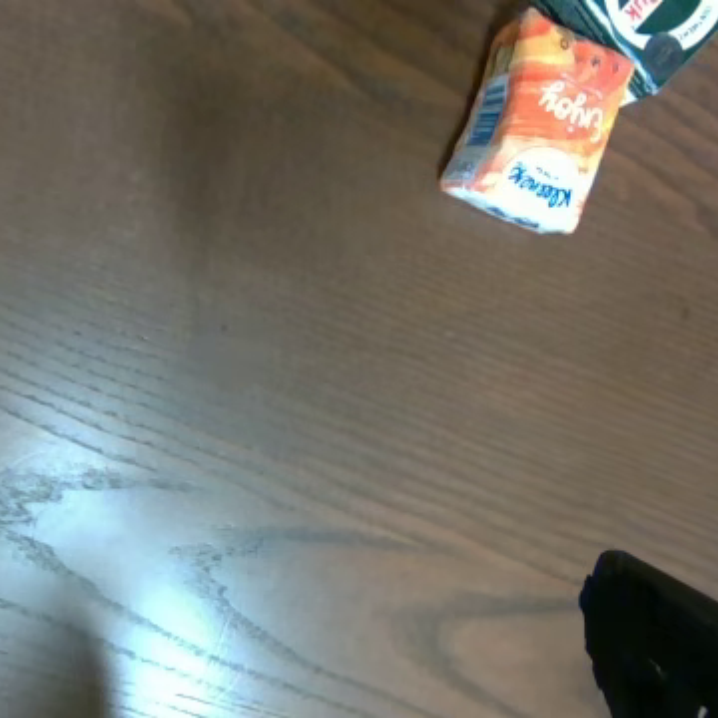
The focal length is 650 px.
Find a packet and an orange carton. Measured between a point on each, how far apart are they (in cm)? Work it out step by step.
Packet: at (659, 30), depth ~ 25.4 cm
Orange carton: at (523, 168), depth ~ 25.1 cm
Gap across the image ~ 7.9 cm
Depth gap = 25.4 - 25.1 = 0.3 cm
Total distance = sqrt(gap across the image**2 + depth gap**2) = sqrt(7.9**2 + 0.3**2) = 7.9 cm
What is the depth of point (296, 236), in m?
0.275
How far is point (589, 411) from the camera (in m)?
0.308
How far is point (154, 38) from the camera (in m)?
0.256
